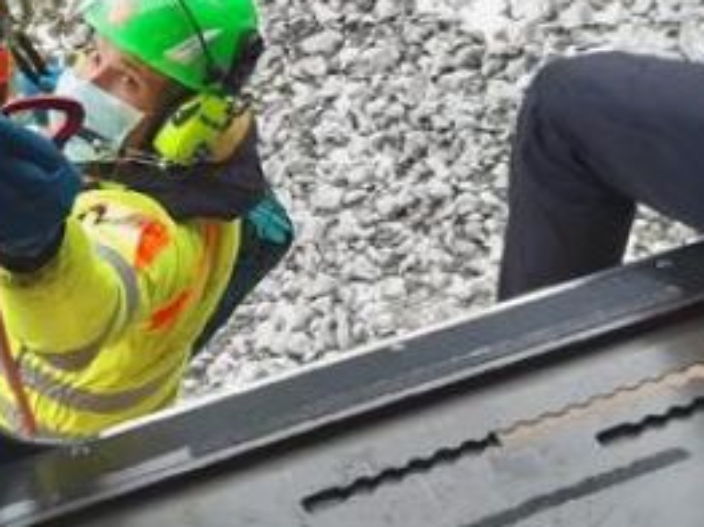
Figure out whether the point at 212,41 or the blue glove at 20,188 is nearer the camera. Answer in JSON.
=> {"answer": "blue glove at 20,188"}
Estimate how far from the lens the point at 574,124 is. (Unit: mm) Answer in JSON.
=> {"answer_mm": 3419}
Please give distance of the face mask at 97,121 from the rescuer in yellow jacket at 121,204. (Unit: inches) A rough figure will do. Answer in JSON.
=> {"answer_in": 8}
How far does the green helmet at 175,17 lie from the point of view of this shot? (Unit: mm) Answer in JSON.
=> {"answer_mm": 3639}
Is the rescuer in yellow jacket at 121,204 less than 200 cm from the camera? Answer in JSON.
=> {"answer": false}
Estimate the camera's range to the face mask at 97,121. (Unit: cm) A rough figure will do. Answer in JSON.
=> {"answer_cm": 362}
